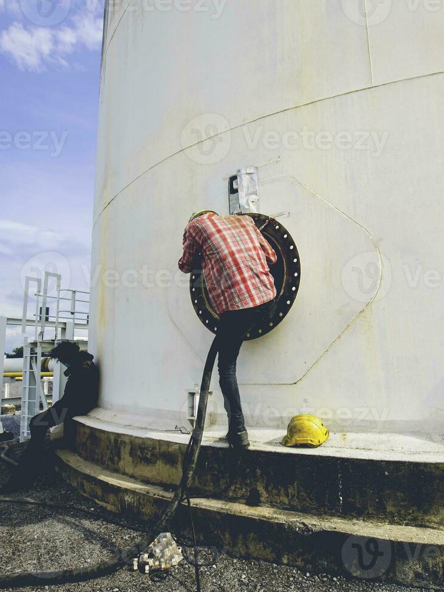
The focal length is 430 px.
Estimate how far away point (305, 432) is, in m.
3.09
